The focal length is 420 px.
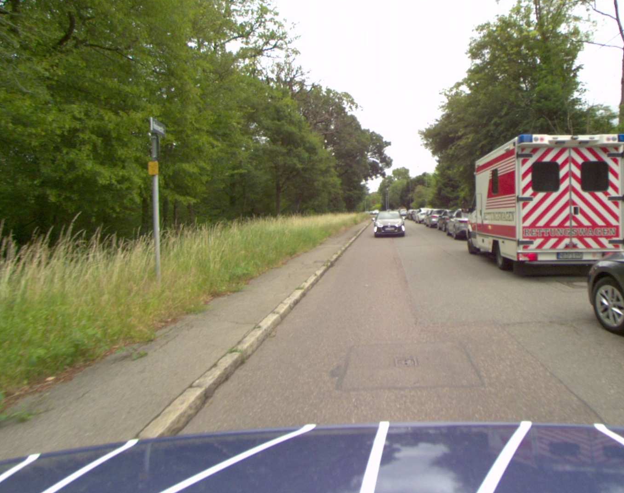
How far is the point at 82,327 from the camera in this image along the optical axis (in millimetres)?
4854

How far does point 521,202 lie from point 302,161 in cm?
2042

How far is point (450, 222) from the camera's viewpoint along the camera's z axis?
21.1 metres

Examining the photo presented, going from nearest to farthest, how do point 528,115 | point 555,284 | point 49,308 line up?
point 49,308, point 555,284, point 528,115

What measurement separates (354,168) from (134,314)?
199ft

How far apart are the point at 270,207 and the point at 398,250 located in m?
15.9

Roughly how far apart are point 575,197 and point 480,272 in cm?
318

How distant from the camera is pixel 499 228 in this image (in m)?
8.63

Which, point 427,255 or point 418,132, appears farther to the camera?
point 418,132

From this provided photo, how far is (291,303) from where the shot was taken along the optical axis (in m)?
7.51

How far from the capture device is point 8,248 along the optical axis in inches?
430

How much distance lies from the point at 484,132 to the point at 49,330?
22.5 meters

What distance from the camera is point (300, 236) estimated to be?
16.8 metres

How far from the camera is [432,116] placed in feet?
79.6

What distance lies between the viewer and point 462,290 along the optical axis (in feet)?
26.5

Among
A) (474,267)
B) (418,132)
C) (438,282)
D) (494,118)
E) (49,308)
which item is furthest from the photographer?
(418,132)

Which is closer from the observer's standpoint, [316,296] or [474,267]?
[316,296]

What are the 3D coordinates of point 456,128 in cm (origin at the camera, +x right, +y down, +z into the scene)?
(924, -744, 2490)

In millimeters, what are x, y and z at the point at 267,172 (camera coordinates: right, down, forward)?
(-2424, -4538, 26015)

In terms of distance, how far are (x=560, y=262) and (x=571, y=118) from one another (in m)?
12.4

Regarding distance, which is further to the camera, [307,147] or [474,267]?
[307,147]

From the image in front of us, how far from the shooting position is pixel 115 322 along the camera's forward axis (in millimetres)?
5521

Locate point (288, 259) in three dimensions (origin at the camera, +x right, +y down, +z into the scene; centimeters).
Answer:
(-59, 38, 1323)
